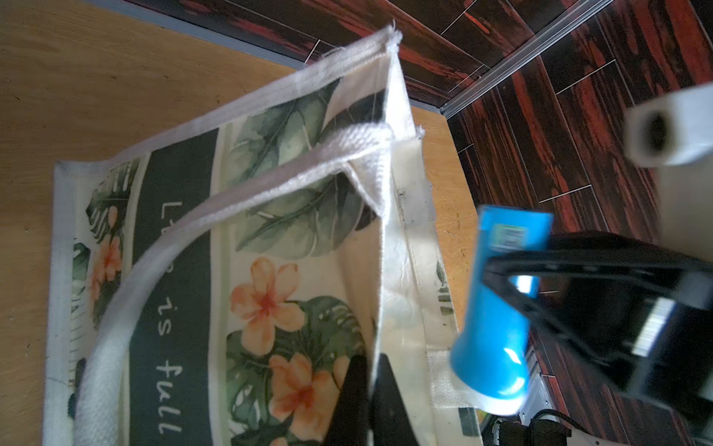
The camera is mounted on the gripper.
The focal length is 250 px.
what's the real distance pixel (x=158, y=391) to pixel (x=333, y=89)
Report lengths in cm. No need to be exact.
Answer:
17
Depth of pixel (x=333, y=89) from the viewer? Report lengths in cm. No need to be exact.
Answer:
12
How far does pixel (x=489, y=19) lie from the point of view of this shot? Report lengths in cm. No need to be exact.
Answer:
52
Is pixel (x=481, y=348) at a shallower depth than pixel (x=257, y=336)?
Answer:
no
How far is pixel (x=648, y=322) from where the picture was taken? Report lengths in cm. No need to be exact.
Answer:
11
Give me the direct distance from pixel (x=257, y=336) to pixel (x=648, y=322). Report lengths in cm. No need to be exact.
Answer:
18
